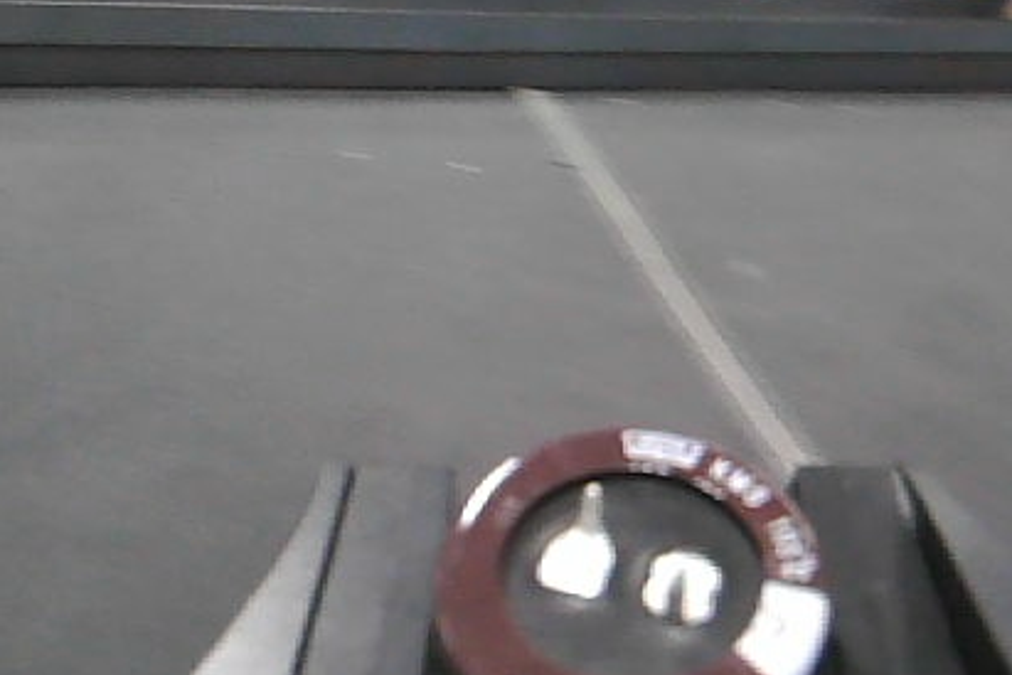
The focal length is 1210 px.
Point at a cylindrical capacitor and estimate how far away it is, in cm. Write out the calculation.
Location: (636, 609)
Edges: (439, 641), (823, 641)
Size in the image = 823 - 439 = 384 px
Real size ≈ 2.8 cm
Distance = focal length * real size / size in the image = 1210 * 2.8 / 384 = 8.8 cm
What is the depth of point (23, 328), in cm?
72.8
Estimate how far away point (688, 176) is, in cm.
104.0
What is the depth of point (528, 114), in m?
1.14
